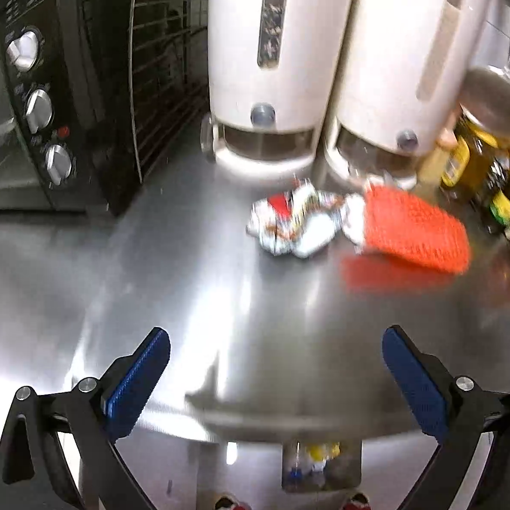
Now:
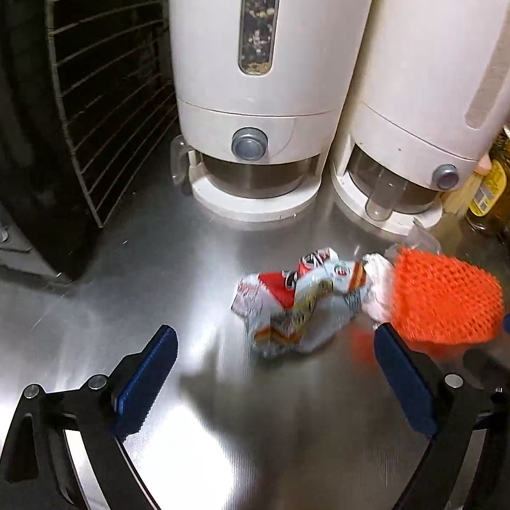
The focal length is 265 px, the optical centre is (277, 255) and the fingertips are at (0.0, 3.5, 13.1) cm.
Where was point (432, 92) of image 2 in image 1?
[390, 78]
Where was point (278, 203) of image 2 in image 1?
[282, 166]
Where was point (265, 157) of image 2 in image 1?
[274, 127]
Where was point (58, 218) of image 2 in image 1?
[114, 163]
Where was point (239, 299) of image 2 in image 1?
[252, 218]
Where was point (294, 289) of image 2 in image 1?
[292, 202]
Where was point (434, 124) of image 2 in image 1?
[394, 100]
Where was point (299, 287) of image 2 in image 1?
[295, 199]
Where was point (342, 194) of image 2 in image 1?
[332, 164]
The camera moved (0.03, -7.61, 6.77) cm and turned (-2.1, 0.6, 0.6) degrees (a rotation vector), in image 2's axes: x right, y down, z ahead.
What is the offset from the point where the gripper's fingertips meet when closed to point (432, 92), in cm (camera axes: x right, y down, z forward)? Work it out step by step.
Same point in image 1: (390, 78)
Lens distortion: too large to triangulate
Estimated depth ≈ 14.7 cm
Right of the camera ≈ 11.8 cm
Down from the camera ≈ -12.3 cm
Offset = (right, down, depth) - fingertips = (11.8, -12.3, 14.7) - (0.0, 3.5, 13.1) = (11.8, -15.8, 1.6) cm
Between the fingers? no
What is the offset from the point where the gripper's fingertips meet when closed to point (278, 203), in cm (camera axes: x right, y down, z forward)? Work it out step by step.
Same point in image 1: (282, 166)
Lens distortion: too large to triangulate
Estimated depth ≈ 26.1 cm
Right of the camera = (x - centre x) × depth / focal length = (278 - 277) × 26.1 / 265 = 0.1 cm
Down from the camera = (y - centre y) × depth / focal length = (203 - 255) × 26.1 / 265 = -5.1 cm
Offset = (right, down, depth) - fingertips = (0.1, -5.1, 26.1) - (0.0, 3.5, 13.1) = (0.1, -8.6, 13.0) cm
Between the fingers? no
